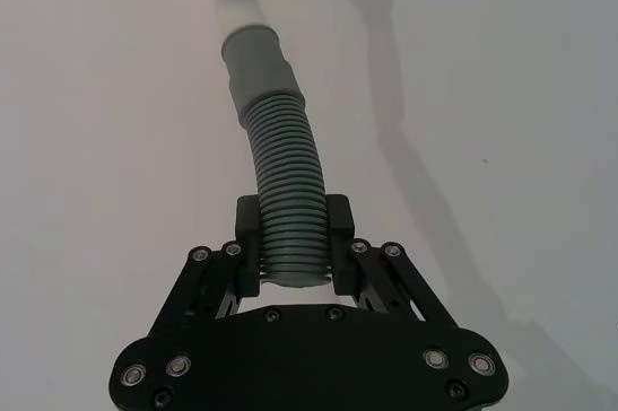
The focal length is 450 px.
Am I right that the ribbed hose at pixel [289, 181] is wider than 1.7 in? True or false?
false

